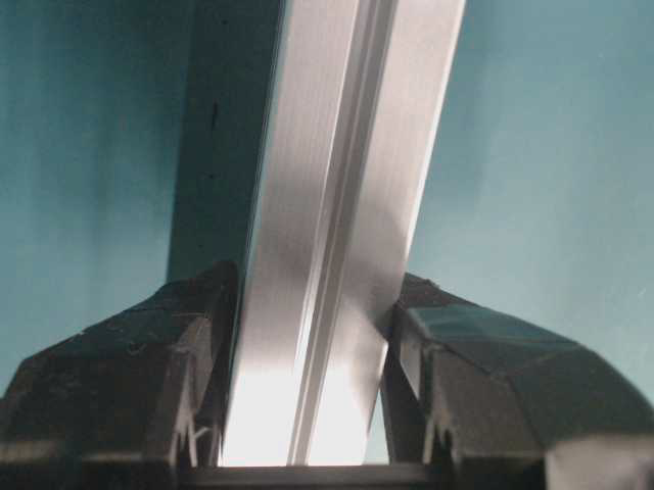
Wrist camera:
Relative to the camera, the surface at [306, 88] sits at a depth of 11 cm.
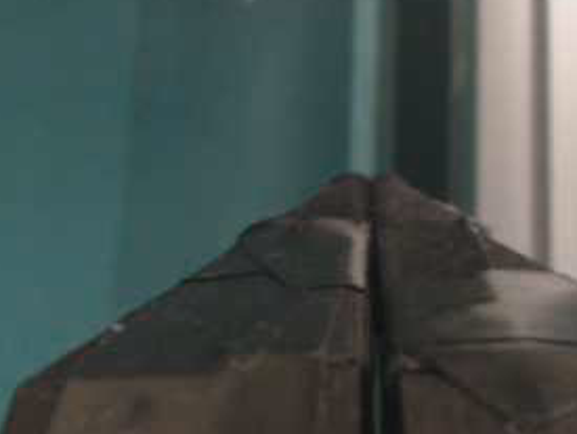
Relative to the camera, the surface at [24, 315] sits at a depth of 36 cm.
